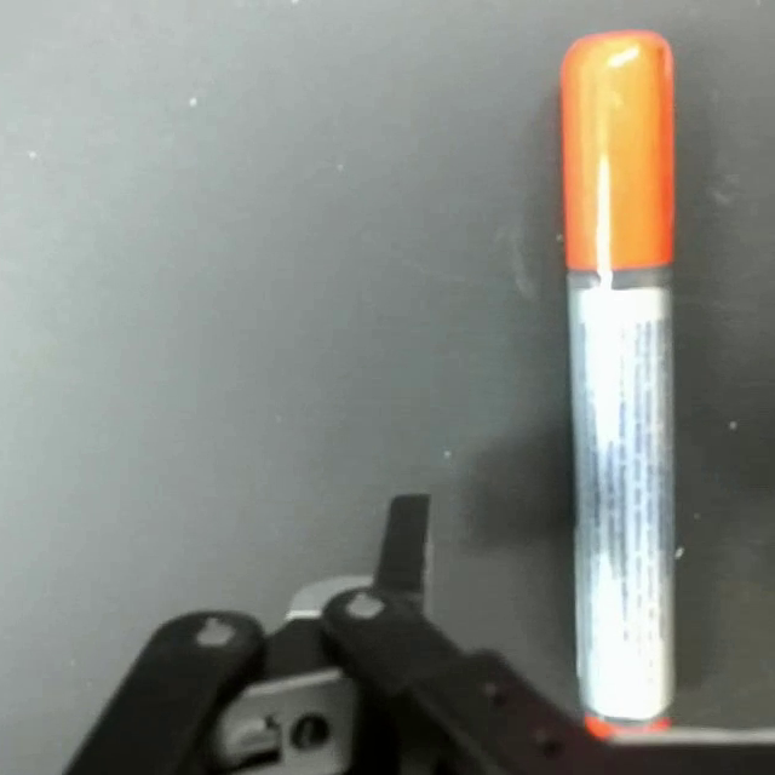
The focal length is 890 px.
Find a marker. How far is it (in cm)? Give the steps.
Position in the image: (624, 423)
Edges: (570, 382), (672, 381)
Span in pixels = √((672 - 570)² + (382 - 381)²) = 102 px
Real span ≈ 1.8 cm
Distance = focal length × real span / span in pixels = 890 × 1.8 / 102 = 15.7 cm
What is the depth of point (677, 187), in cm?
16.0
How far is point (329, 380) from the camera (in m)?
0.172
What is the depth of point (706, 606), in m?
0.184
